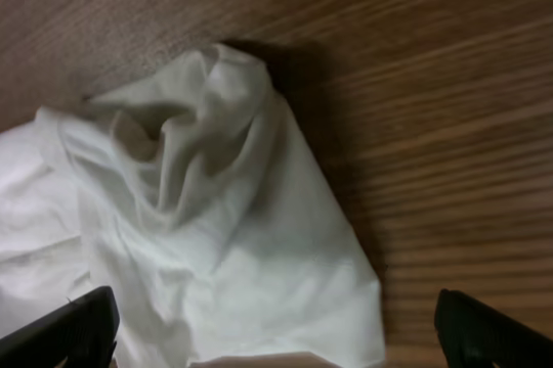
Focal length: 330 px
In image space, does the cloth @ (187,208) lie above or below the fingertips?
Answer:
Above.
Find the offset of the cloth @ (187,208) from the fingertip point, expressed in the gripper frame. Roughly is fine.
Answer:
Left 0.04 m; up 0.01 m; forward 0.04 m.
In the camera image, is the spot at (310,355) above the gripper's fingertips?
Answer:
No.
